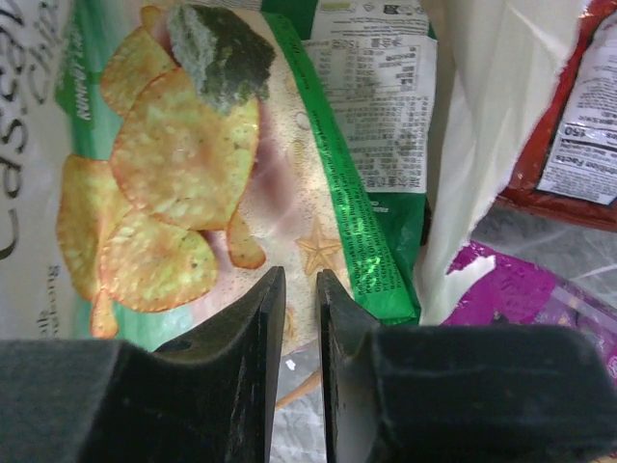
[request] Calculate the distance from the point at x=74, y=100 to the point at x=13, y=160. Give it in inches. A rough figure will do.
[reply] 2 in
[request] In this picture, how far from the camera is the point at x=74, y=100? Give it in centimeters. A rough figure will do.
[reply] 15 cm
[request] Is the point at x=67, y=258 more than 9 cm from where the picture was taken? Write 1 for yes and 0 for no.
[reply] 1
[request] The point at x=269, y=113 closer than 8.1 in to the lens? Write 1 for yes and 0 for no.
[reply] 1
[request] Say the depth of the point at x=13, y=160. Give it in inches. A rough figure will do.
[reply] 4 in
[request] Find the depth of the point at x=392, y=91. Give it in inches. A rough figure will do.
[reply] 8 in
